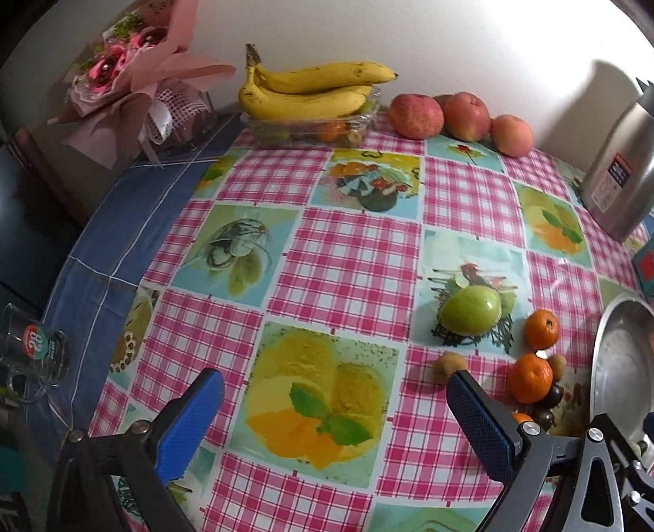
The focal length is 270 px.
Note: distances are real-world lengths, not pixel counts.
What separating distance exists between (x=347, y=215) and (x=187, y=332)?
199mm

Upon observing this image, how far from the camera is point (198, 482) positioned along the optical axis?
150 millimetres

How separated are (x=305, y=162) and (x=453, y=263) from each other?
21.9cm

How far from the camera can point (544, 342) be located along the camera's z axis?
0.163 metres

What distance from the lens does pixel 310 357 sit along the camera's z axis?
0.673 ft

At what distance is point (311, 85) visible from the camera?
0.314m

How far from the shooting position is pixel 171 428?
2.41 inches

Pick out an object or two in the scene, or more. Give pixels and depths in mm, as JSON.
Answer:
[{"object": "checkered tablecloth", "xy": [354, 263], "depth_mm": 247}]

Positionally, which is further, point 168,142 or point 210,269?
point 168,142

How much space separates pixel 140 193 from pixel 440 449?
1.737ft

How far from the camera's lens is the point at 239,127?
41.9cm

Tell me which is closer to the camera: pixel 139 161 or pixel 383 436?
pixel 383 436

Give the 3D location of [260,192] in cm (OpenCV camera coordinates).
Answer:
(-8.0, -8.9, 30.9)

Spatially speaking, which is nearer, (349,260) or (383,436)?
(383,436)

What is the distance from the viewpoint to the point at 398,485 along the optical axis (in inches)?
5.66

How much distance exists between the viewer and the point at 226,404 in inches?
7.45

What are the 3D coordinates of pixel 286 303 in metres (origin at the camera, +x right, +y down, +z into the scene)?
(-0.036, 0.033, 0.231)

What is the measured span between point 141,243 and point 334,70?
1.141ft
